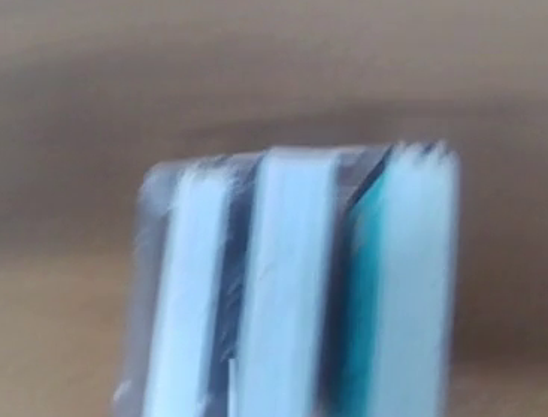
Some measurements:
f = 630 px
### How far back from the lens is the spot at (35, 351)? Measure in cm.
26.3 cm

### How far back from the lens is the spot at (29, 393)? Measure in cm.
25.8 cm

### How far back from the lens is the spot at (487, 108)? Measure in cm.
24.2 cm

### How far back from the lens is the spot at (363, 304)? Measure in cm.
16.2 cm

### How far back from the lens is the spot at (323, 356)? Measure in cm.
16.8 cm

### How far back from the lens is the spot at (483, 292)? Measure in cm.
22.2 cm

